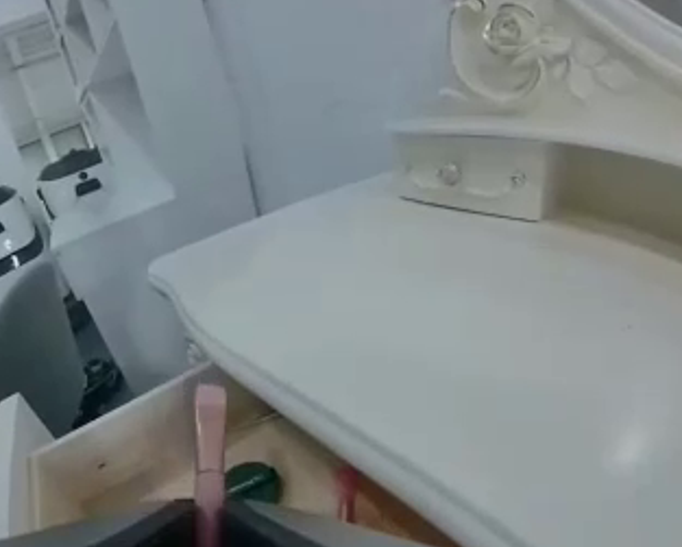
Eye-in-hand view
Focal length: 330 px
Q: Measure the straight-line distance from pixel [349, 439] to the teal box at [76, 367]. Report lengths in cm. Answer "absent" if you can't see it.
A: absent
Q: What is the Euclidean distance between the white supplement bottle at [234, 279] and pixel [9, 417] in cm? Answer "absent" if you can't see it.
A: absent
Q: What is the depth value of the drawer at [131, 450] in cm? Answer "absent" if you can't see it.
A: It's 21.9 cm away.
